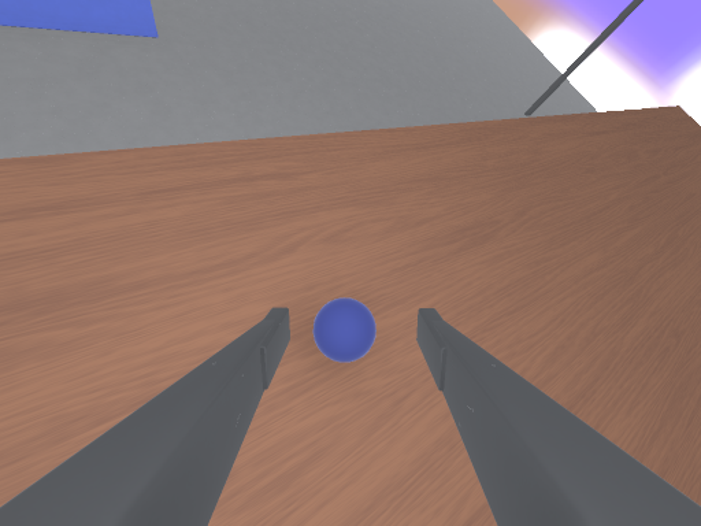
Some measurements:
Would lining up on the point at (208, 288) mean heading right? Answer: No.
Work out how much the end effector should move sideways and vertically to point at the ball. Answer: Left: 0.2in; down: 0.4in.
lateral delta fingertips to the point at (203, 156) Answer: Left: 5.0in.
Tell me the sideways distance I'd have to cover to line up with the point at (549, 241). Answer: Right: 9.6in.
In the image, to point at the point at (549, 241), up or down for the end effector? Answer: Up.
